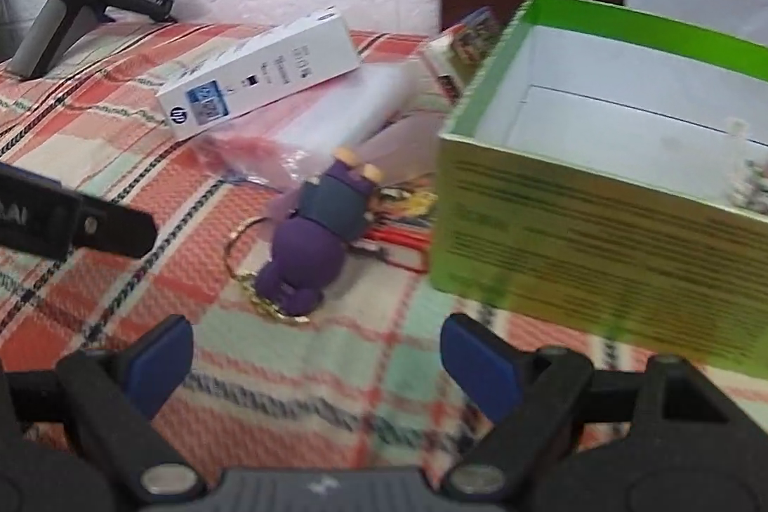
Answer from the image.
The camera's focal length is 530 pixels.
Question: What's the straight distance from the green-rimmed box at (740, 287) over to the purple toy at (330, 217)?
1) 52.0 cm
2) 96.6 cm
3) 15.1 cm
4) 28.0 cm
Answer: 3) 15.1 cm

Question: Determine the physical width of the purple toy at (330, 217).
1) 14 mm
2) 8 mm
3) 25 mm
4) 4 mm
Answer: 3) 25 mm

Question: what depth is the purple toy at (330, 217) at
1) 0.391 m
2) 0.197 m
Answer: 2) 0.197 m

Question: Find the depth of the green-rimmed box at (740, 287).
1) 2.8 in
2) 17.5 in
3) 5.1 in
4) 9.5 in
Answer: 3) 5.1 in

